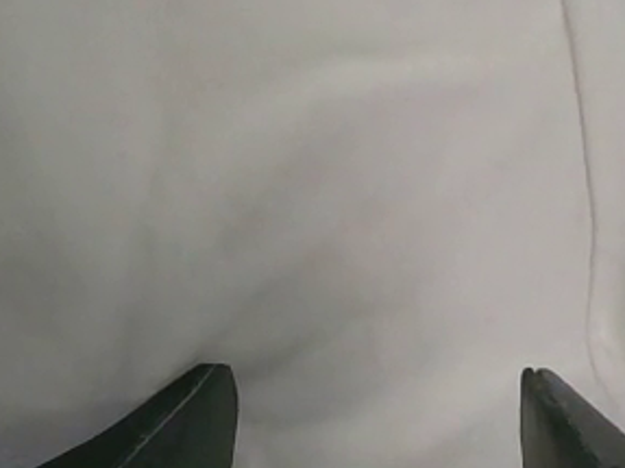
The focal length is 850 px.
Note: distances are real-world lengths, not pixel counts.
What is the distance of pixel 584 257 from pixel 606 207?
0.017 m

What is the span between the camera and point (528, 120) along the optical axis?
0.713 feet

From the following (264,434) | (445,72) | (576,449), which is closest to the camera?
(576,449)

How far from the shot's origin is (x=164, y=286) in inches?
5.90

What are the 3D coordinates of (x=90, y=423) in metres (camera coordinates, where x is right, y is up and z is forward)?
(-0.036, -0.031, 0.145)

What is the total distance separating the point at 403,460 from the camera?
0.629 feet

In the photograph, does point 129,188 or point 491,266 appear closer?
point 129,188

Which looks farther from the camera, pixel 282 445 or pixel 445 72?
pixel 445 72

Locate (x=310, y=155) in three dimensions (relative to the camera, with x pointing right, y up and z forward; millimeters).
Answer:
(0, 15, 166)

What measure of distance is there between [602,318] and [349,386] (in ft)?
0.357

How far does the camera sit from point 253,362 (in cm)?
16.4

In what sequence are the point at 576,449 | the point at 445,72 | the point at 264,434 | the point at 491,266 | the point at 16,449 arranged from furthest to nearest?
the point at 491,266 → the point at 445,72 → the point at 264,434 → the point at 16,449 → the point at 576,449

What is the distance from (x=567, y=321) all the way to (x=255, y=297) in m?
0.116

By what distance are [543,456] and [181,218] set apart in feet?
0.238

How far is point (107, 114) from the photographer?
0.459ft

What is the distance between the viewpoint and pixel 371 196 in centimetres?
17.9

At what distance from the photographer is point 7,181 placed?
0.428ft

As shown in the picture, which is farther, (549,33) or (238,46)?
(549,33)

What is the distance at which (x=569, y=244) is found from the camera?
0.780 ft

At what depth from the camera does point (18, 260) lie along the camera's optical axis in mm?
133

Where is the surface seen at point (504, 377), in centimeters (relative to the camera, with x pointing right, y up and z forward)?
(5.0, -3.8, 21.9)

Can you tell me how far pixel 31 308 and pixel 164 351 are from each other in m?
0.026

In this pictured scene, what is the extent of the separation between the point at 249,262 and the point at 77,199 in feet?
0.116
